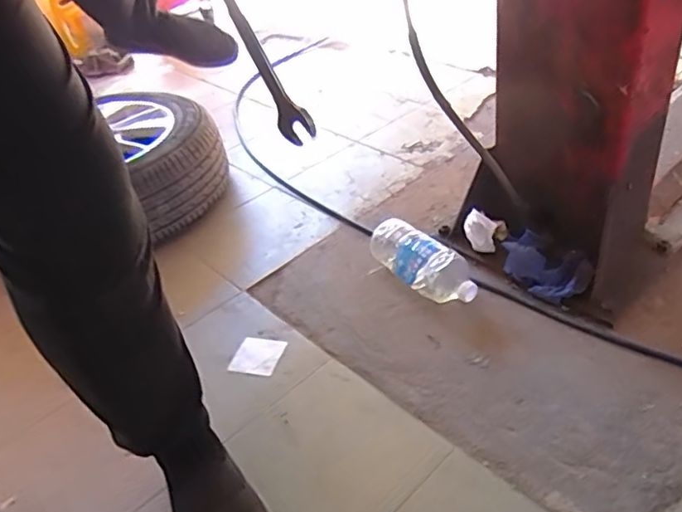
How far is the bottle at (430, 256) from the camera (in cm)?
118.1
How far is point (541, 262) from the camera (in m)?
1.096
